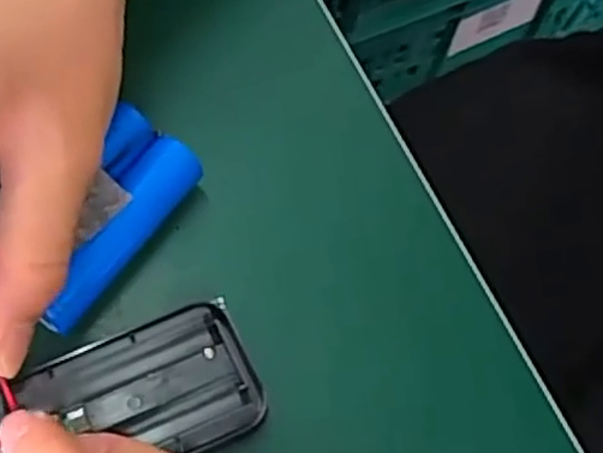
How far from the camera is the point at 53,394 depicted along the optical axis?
209mm

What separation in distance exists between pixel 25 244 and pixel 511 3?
0.693 meters

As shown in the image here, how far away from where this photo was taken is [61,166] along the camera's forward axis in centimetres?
19.7

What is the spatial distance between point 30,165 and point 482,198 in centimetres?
27.7

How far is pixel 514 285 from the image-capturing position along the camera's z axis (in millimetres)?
416

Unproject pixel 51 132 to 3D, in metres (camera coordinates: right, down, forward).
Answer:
(-0.063, -0.024, 0.195)

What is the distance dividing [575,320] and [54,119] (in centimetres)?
29.2

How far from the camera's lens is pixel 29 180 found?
0.193 metres

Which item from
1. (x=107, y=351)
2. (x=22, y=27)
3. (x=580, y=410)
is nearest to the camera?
(x=22, y=27)

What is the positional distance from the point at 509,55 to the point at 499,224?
0.099m

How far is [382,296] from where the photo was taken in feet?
0.907

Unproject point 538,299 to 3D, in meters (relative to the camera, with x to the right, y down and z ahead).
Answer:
(0.113, 0.036, 0.412)

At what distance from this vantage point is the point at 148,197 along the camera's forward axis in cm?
23.1

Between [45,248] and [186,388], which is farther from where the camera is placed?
[186,388]

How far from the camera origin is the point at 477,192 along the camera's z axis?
42.3 centimetres

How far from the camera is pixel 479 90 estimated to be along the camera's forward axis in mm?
438

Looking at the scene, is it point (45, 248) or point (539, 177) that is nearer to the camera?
point (45, 248)

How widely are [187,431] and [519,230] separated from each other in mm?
253

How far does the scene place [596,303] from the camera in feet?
1.331

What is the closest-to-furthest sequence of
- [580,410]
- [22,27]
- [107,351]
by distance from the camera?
[22,27] < [107,351] < [580,410]

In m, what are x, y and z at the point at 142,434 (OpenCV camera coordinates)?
(-0.042, 0.056, 0.210)

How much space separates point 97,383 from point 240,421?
0.132 feet

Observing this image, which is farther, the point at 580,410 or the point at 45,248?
the point at 580,410
